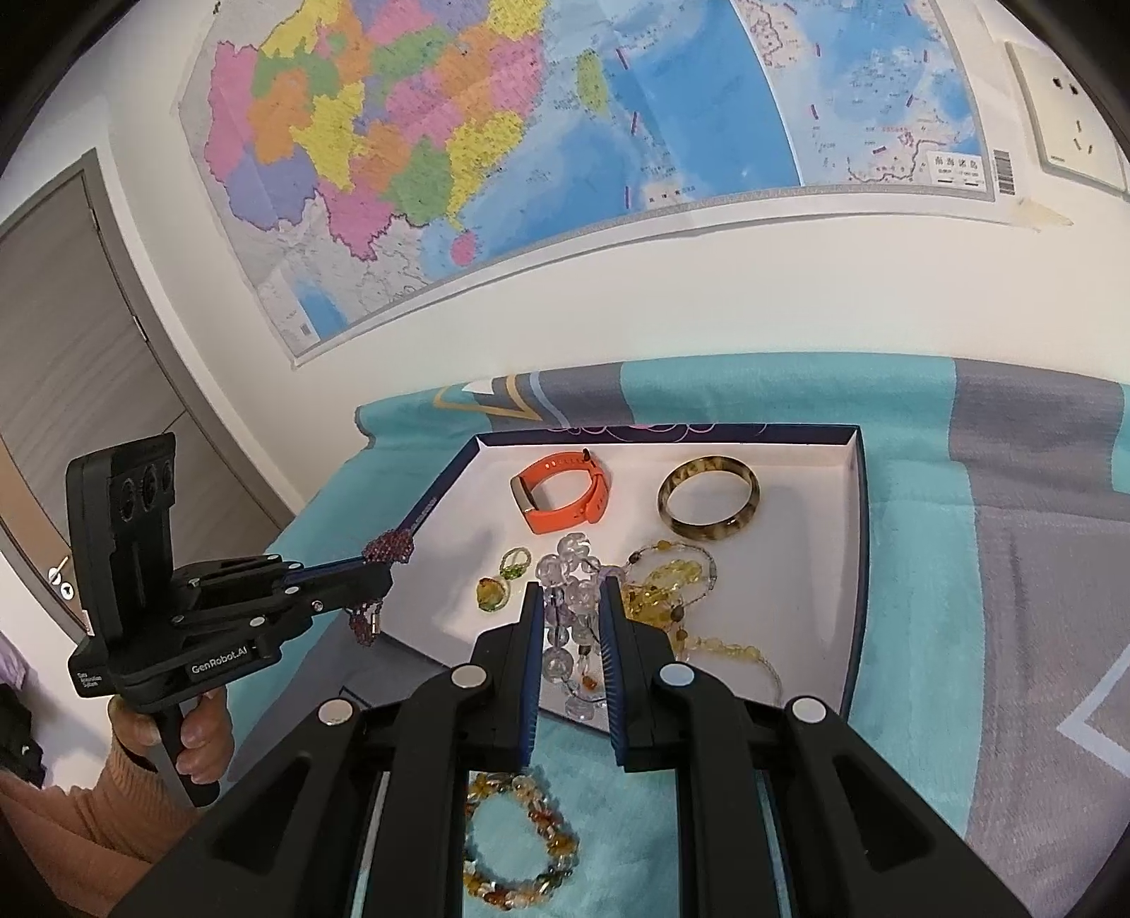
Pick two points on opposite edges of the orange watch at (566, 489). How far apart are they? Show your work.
Real size ~ 6.1 cm
Edge pixels: (515, 500), (607, 481)
Size in the image = sqrt((607 - 515)**2 + (500 - 481)**2) = 94 px
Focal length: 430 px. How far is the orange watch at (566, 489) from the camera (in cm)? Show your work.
Distance from the camera = focal length * real size / size in the image = 430 * 6.1 / 94 = 27.9 cm
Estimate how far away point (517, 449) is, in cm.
35.1
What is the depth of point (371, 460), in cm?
51.4
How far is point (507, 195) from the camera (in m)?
0.28
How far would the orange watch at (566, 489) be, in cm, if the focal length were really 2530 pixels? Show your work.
Distance from the camera = focal length * real size / size in the image = 2530 * 6.1 / 94 = 164.2 cm
